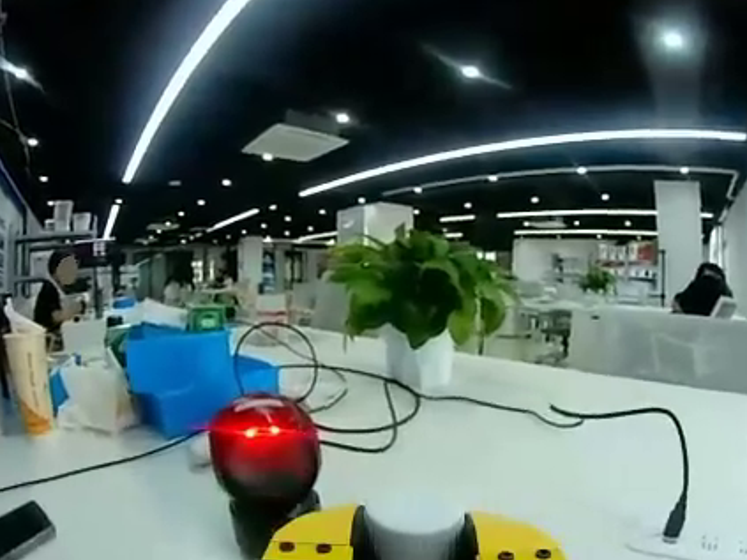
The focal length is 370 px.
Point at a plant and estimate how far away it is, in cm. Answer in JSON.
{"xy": [419, 283], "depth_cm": 64.7}
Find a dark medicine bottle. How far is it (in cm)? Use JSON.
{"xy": [407, 548], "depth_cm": 8.4}
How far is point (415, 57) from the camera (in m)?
2.44
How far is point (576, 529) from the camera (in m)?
0.29
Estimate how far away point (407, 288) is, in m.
0.65
